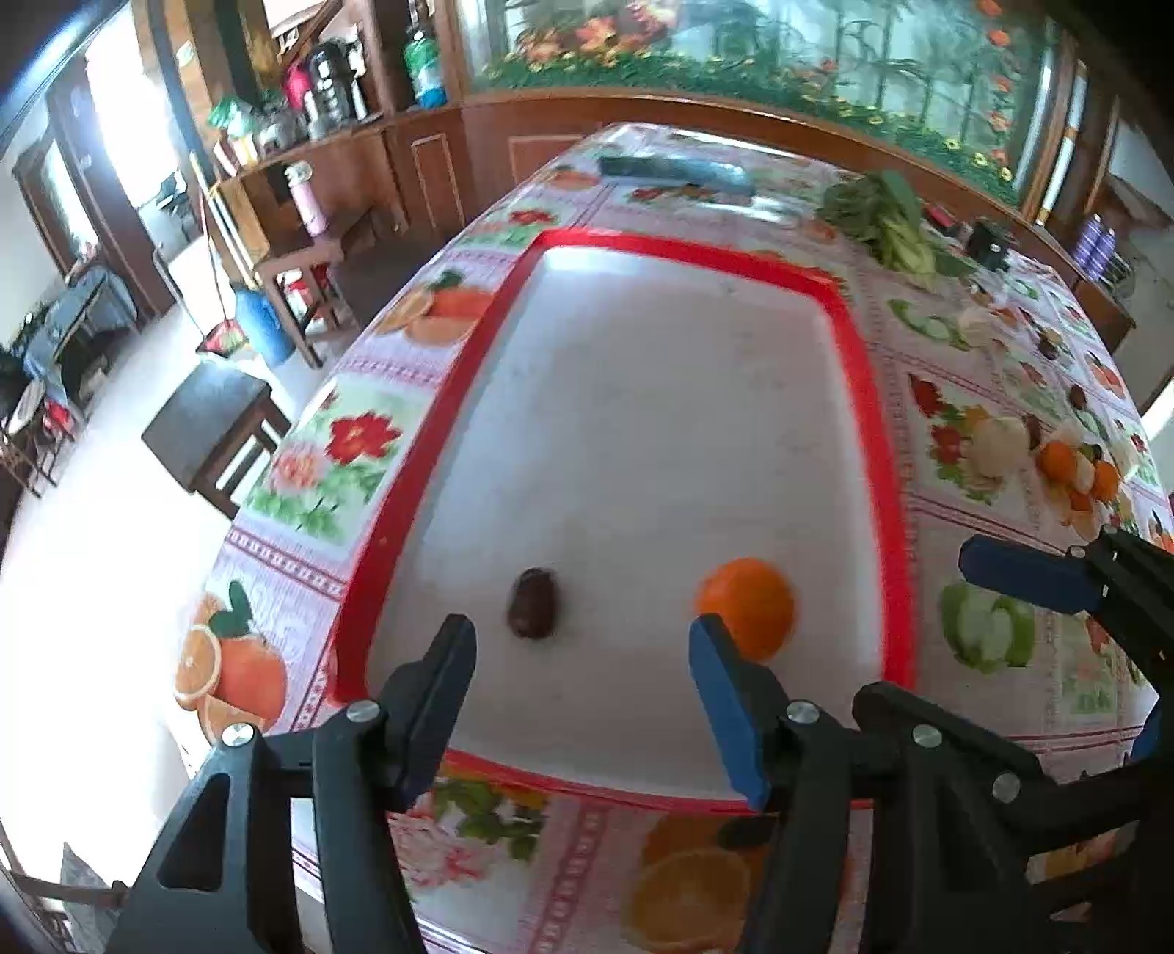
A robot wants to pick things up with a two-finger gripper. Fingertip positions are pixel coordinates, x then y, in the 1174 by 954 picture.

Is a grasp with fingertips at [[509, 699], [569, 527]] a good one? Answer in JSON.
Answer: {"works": true}

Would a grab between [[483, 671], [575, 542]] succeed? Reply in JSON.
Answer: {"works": true}

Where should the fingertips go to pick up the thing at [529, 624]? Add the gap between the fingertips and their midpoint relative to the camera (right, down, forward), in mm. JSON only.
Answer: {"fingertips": [[485, 603], [584, 610]], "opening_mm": 38, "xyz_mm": [-18, 39, 167]}

